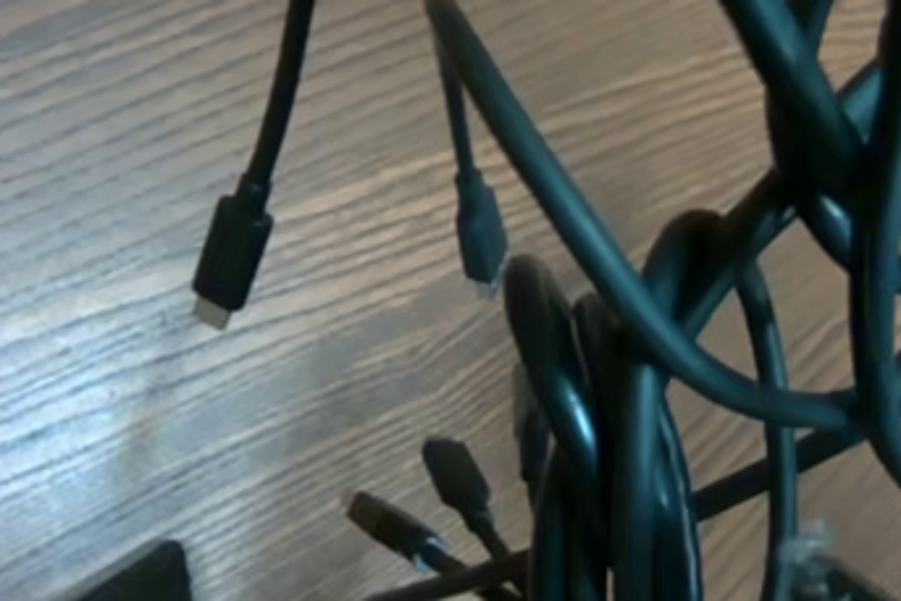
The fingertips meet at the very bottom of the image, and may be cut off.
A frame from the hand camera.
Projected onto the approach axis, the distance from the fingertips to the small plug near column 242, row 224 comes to 8.4 centimeters.
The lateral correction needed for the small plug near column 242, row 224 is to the left.
